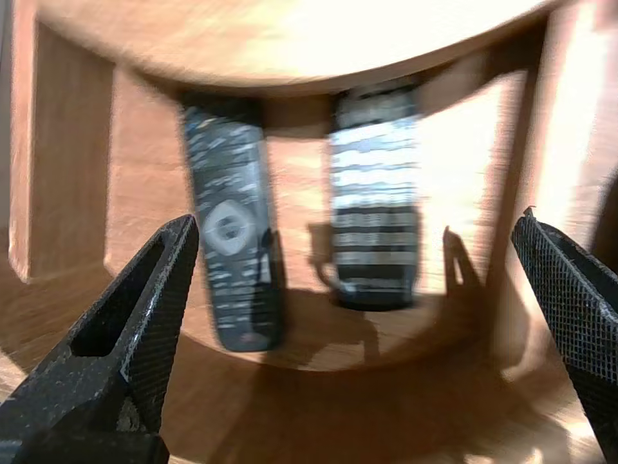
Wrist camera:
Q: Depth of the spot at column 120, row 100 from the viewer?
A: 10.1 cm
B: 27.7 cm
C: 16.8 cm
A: B
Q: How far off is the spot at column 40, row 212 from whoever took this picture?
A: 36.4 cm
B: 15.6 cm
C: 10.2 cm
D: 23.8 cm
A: D
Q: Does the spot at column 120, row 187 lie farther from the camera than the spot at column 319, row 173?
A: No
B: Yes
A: B
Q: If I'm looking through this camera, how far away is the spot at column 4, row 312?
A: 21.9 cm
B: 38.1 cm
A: A
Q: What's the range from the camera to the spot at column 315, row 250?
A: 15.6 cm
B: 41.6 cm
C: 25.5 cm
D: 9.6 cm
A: C
